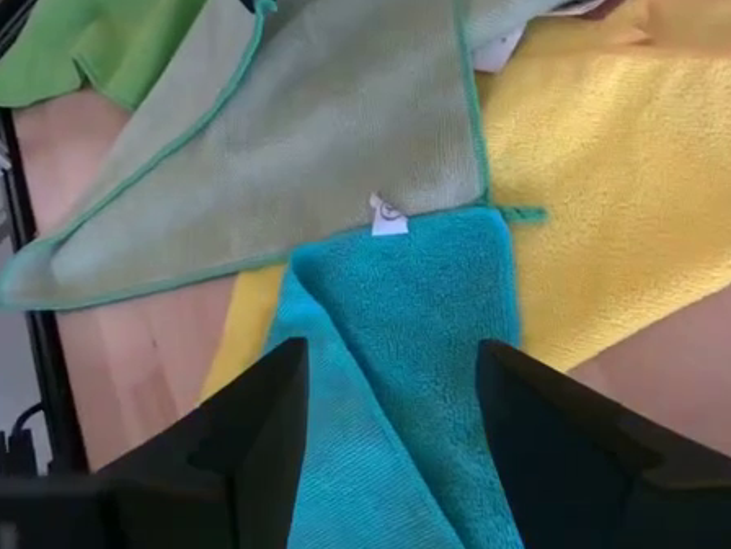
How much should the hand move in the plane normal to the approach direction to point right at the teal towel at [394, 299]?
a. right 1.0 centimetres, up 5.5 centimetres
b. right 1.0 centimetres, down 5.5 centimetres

b

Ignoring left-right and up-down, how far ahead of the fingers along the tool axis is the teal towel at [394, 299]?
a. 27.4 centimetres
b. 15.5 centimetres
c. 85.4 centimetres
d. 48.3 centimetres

b

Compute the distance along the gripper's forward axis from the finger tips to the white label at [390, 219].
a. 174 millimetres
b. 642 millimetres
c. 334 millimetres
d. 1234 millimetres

a

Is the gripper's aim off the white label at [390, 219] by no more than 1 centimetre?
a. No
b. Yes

a

